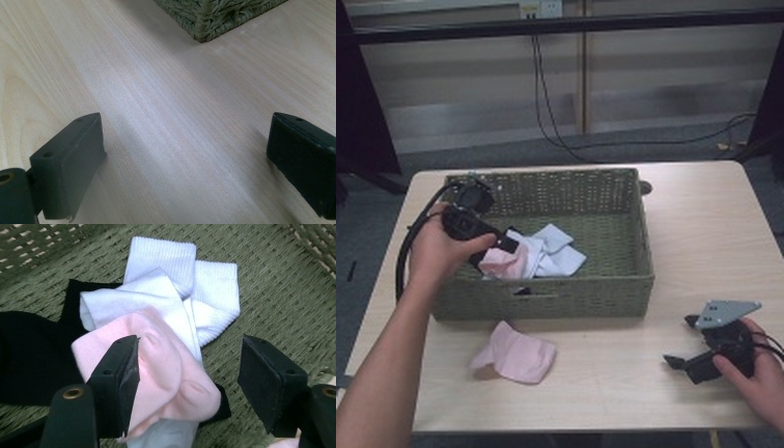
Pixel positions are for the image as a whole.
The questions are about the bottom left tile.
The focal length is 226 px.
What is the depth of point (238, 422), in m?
0.214
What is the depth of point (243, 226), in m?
0.273
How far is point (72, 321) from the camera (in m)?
0.209
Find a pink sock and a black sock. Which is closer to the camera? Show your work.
Pink sock: pixel (166, 373), depth ~ 14.8 cm
Black sock: pixel (21, 354), depth ~ 19.5 cm
Comparison: 14.8 < 19.5
Closer: pink sock
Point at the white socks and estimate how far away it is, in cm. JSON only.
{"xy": [192, 280], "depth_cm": 22.6}
